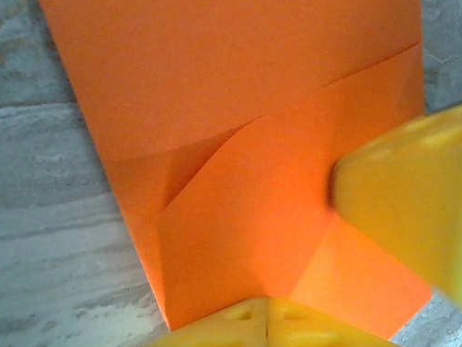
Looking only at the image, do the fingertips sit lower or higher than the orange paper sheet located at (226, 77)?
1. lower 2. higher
1
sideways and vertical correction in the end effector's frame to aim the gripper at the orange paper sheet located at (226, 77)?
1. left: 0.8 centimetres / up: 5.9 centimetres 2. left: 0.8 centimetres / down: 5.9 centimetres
1
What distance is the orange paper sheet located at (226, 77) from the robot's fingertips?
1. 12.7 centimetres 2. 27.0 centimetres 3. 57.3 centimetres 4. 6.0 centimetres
4
